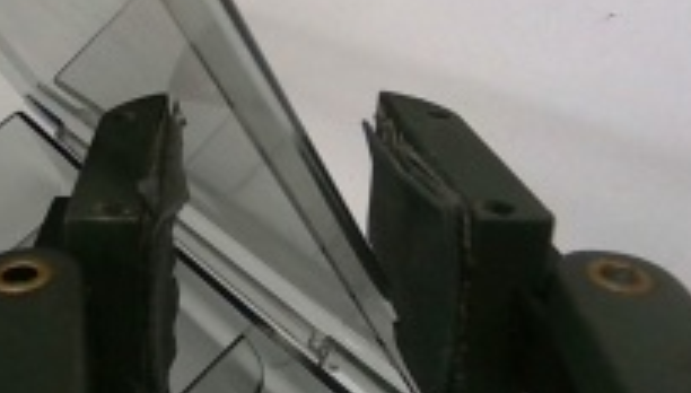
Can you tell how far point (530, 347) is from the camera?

3.1 inches

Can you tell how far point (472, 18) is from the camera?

10.9 inches

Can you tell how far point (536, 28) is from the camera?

10.4 inches

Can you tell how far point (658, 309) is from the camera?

2.8 inches

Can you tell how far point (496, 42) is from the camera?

10.4 inches

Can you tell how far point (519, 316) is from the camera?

3.1 inches

